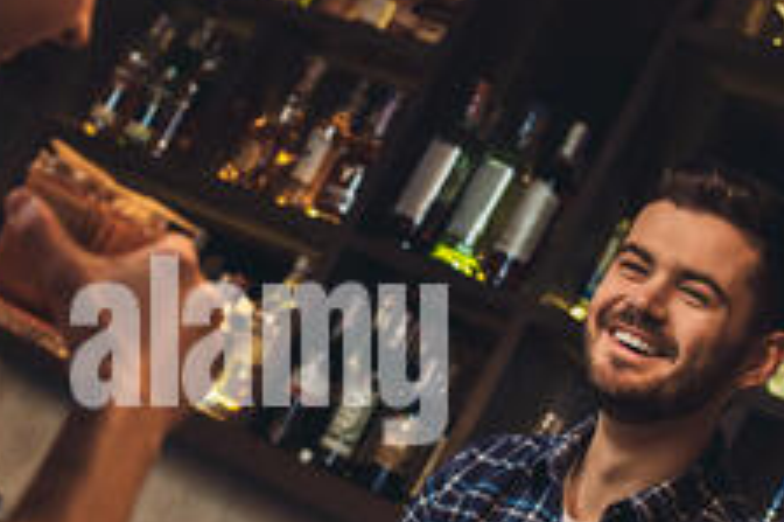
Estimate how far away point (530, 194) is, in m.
2.26
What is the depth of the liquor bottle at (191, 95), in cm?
277.0
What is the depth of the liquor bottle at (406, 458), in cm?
230.5
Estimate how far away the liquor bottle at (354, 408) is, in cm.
232.6
